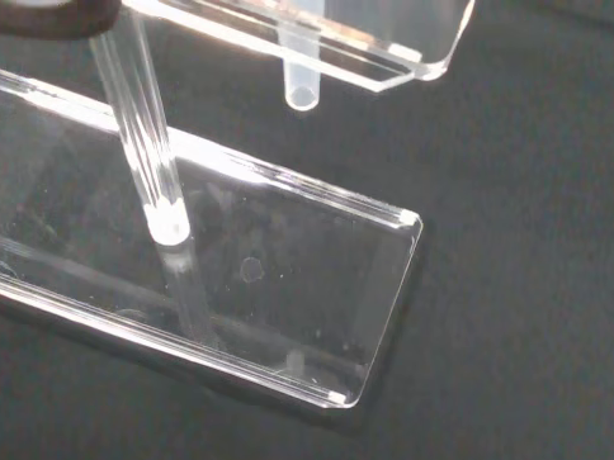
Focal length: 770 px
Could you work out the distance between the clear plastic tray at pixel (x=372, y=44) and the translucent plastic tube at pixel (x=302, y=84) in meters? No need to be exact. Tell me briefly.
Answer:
Close to 0.08 m.
